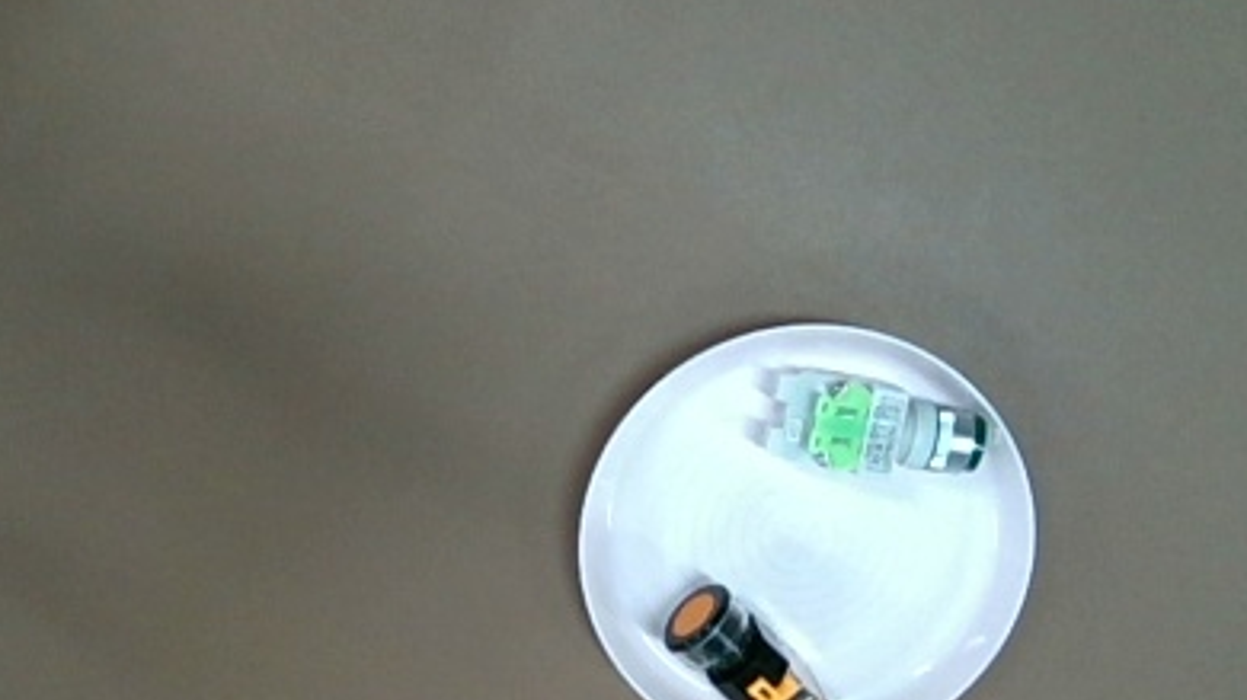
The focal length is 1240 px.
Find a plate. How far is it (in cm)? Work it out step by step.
Position in the image: (884, 580)
Endpoints: (654, 387), (962, 694)
Size in the image = sqrt((962 - 654)**2 + (694 - 387)**2) = 435 px
Actual size ~ 18.5 cm
Distance from the camera = focal length * actual size / size in the image = 1240 * 18.5 / 435 = 52.7 cm
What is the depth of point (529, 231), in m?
0.500
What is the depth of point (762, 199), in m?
0.492
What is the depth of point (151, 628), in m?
0.548
